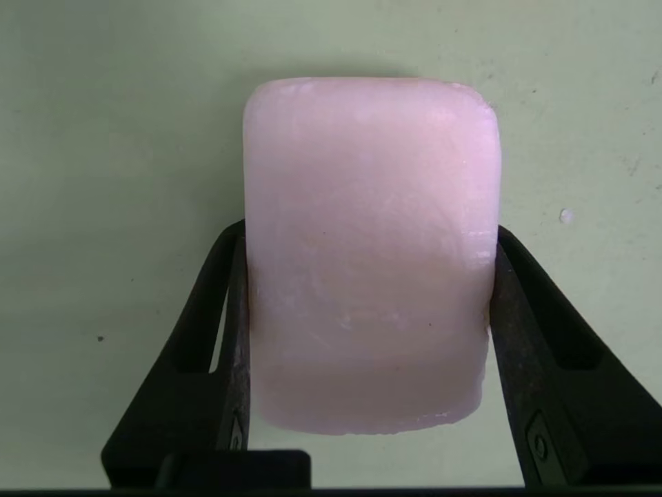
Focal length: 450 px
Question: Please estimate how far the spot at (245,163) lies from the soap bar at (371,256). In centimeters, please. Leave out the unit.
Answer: 3.5

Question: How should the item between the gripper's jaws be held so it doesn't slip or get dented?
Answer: Grip its sides gently but firmly.

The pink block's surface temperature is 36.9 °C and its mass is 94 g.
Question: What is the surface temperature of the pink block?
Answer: The pink block's surface temperature is 36.9 °C.

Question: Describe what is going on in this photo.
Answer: Two dark gripper fingers are positioned on either side of a smooth, pinkish block that looks like a bar of soap. Behind it is a plain, pale greenish surface with a few small specks and marks.

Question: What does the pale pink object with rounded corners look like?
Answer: It looks like a bar of soap.

